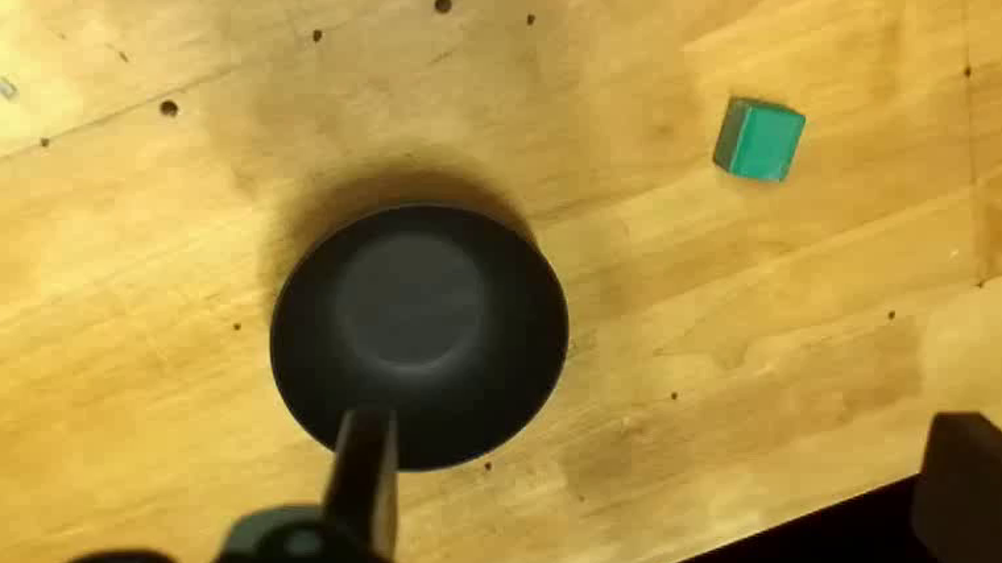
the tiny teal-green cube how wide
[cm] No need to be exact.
5 centimetres

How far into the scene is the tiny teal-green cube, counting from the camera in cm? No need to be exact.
56 centimetres

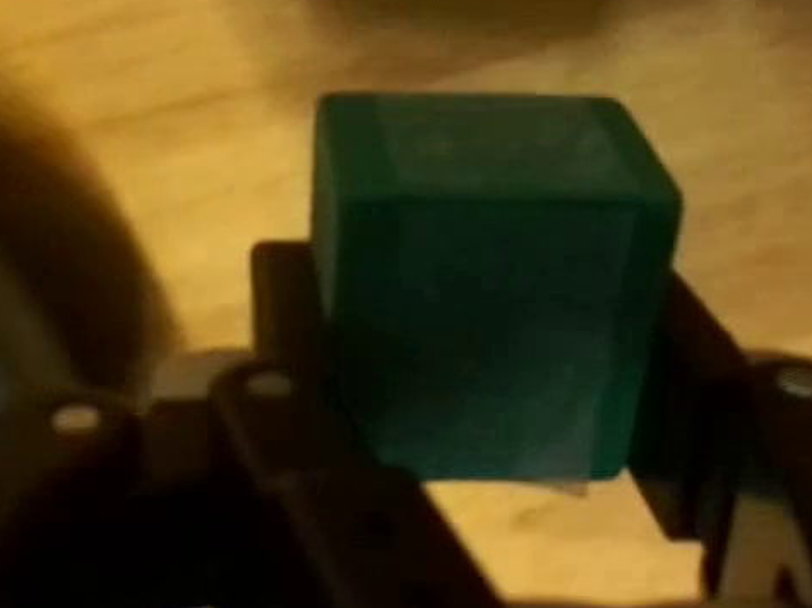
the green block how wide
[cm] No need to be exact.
4 centimetres

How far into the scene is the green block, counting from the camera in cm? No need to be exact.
14 centimetres

